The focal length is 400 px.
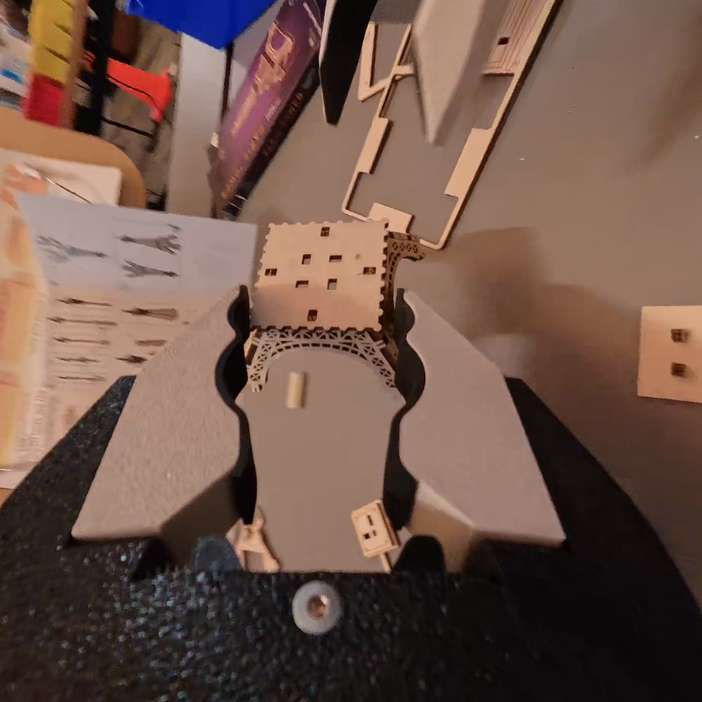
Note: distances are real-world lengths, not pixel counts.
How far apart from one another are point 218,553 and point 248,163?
35.5 centimetres

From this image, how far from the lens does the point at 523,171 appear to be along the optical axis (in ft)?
0.615

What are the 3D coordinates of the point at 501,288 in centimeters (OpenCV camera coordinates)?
(6.8, -3.0, 19.2)

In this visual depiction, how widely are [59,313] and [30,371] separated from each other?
0.213 ft

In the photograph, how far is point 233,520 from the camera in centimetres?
7.3

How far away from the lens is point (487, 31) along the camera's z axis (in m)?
0.094

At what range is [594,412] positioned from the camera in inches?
6.40

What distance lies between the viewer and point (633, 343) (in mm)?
156

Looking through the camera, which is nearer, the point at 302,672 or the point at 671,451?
the point at 302,672

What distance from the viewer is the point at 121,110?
3.784 meters

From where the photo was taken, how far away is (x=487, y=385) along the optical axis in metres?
0.095

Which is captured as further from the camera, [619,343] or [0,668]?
[619,343]

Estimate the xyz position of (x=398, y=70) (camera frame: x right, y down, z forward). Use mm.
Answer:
(27, -172, 238)

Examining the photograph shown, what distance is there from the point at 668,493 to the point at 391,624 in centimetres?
14.0

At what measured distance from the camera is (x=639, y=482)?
0.152 metres

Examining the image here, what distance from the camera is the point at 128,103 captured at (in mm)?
3647

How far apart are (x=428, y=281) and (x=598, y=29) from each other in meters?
0.125

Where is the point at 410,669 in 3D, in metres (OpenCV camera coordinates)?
(0.006, 0.035, 0.047)

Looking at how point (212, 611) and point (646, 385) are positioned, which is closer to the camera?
point (212, 611)

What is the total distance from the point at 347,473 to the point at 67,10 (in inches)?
79.27

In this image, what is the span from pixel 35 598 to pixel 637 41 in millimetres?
242
